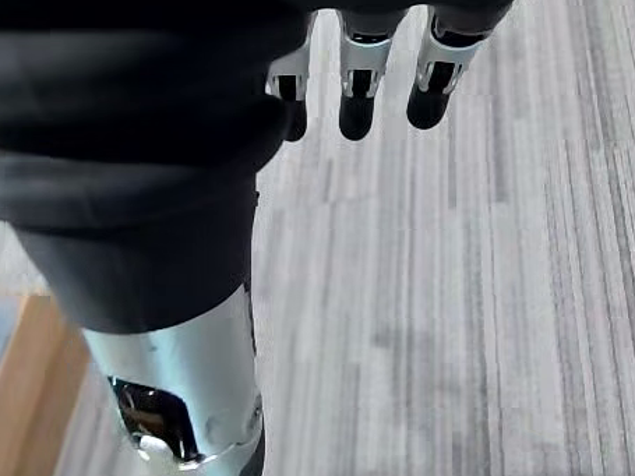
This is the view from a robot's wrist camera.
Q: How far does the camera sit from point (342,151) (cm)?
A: 84.7 cm
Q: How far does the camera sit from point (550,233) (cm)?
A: 58.2 cm
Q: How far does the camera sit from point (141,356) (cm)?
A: 5.6 cm
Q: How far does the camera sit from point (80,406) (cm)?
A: 107.7 cm
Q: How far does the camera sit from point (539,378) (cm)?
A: 54.1 cm
